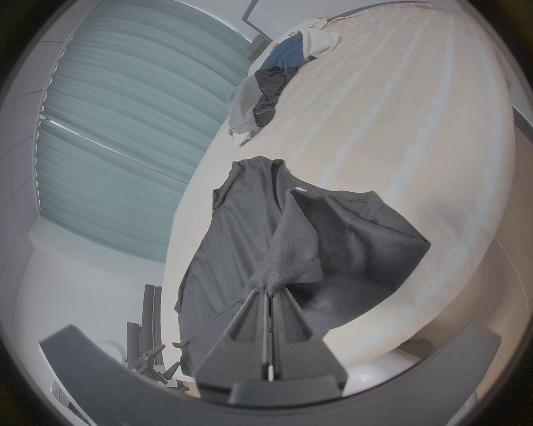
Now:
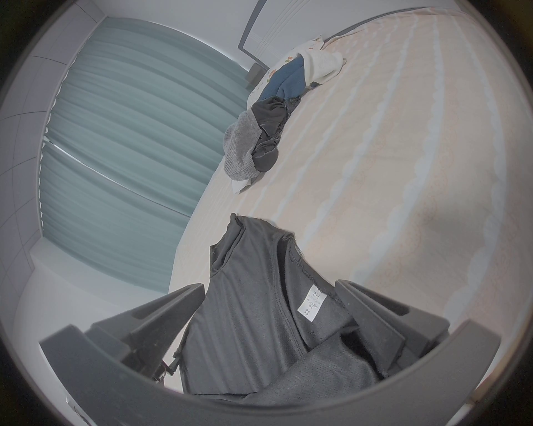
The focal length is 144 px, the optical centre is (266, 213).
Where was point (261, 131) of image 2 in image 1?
[262, 94]
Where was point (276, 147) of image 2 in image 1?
[274, 107]
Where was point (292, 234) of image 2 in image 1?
[282, 160]
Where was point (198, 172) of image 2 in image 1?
[196, 140]
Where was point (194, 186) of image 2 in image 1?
[192, 154]
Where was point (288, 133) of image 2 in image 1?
[285, 96]
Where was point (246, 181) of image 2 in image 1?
[247, 134]
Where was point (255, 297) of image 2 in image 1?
[252, 211]
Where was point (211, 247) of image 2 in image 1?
[214, 191]
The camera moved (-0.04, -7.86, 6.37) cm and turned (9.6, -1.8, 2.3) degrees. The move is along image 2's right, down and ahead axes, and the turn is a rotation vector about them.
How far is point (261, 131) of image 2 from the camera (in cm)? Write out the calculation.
Same point in image 1: (262, 94)
Lens distortion: too large to triangulate
Depth ≈ 34.6 cm
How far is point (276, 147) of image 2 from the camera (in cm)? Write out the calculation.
Same point in image 1: (274, 107)
Lens distortion: too large to triangulate
Depth ≈ 33.8 cm
